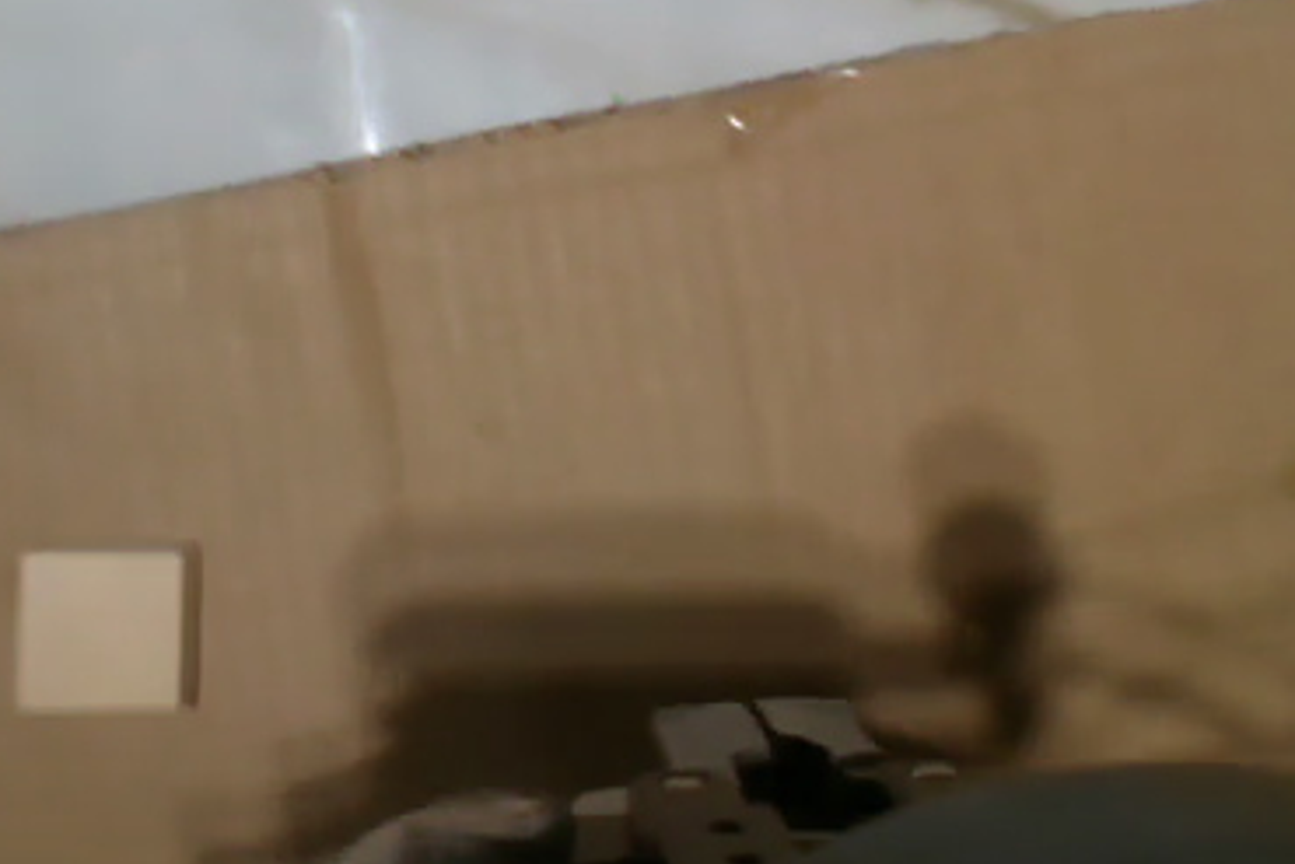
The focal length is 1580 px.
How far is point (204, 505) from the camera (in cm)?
32.6
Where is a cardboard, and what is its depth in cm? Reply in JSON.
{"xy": [561, 393], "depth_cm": 33.1}
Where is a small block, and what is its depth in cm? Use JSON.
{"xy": [99, 596], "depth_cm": 32.3}
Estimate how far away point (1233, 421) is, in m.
0.336
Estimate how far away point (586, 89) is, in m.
0.336
